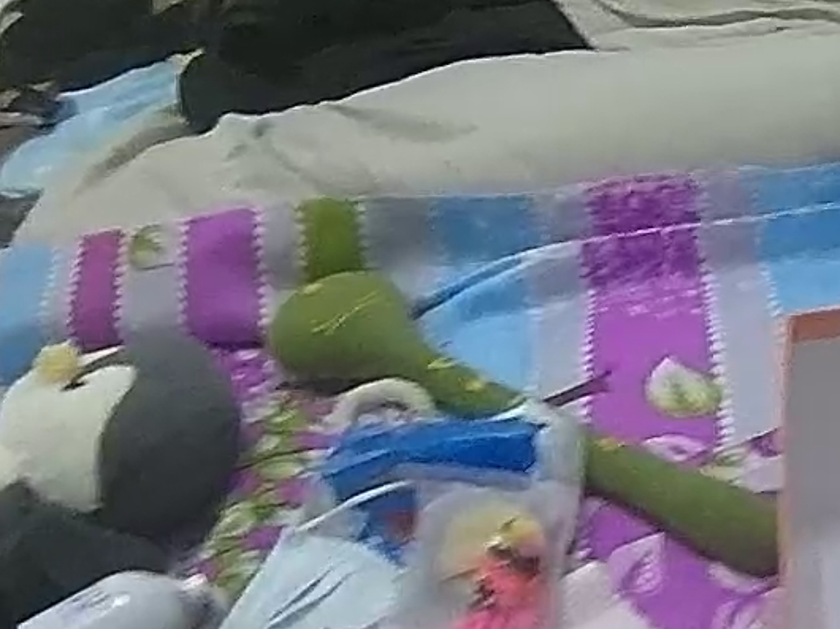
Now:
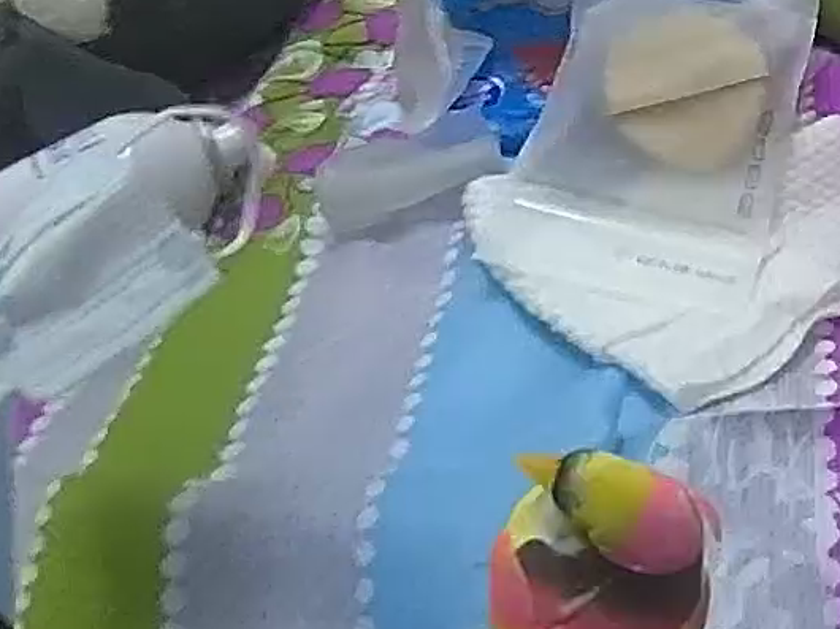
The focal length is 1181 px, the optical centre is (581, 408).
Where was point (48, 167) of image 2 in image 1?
[72, 615]
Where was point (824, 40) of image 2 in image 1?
[594, 494]
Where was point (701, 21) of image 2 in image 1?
[500, 507]
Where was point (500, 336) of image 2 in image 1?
out of view
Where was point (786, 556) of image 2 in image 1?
out of view
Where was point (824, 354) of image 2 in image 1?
out of view
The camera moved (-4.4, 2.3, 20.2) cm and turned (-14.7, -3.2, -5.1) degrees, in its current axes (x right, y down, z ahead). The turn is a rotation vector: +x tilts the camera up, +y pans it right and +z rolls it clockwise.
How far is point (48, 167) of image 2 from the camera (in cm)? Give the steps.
Same point in image 1: (72, 615)
Lens distortion: too large to triangulate
Depth by eye ≈ 38.0 cm
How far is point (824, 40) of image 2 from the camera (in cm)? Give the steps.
Same point in image 1: (594, 494)
Lens distortion: too large to triangulate
Depth by eye ≈ 41.6 cm
